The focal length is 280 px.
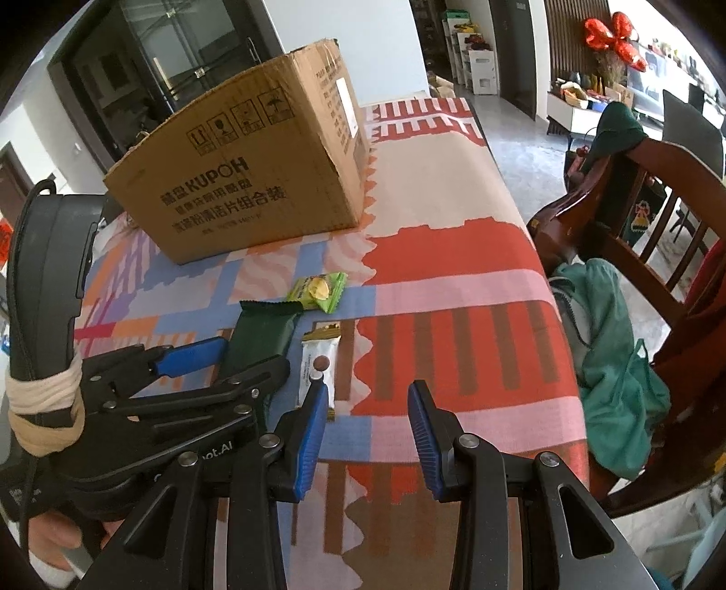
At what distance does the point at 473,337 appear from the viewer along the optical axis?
0.15 meters

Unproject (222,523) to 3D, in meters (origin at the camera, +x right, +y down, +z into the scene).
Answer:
(-0.088, 0.128, 0.117)

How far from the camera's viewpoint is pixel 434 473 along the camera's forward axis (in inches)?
2.72

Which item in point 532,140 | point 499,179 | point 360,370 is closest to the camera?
point 360,370

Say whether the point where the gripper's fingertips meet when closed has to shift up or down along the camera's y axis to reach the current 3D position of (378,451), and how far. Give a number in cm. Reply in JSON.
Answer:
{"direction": "down", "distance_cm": 3.3}

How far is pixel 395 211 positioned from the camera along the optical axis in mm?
222

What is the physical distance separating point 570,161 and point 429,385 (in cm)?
42.9

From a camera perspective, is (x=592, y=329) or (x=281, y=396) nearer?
(x=281, y=396)

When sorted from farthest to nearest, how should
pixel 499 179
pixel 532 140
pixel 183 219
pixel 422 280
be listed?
pixel 532 140 > pixel 499 179 > pixel 183 219 > pixel 422 280

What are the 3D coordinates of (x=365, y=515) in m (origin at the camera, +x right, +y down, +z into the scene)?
(-0.001, 0.100, 0.112)

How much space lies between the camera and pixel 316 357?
15.5 cm

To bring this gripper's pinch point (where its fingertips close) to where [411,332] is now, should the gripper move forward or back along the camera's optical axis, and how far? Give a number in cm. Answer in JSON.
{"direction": "forward", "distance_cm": 3.1}

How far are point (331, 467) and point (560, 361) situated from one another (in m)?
0.14

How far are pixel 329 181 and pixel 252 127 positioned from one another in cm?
6.8

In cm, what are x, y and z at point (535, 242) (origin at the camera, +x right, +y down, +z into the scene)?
(17.0, -7.1, 23.9)

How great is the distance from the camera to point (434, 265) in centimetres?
18.2

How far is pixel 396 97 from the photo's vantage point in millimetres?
1020

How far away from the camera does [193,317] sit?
0.22 metres

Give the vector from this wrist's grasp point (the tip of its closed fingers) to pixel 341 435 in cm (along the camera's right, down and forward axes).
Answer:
(-1.5, 2.8, 0.8)

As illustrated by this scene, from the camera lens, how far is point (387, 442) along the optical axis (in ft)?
0.43

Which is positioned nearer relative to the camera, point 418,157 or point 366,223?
point 366,223

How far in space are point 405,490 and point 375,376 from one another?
0.06 meters

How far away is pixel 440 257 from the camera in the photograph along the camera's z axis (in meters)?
0.18

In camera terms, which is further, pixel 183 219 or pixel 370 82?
pixel 370 82

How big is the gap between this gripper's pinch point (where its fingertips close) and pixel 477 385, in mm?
56

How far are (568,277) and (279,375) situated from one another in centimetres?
33.5

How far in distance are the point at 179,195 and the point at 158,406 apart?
188 millimetres
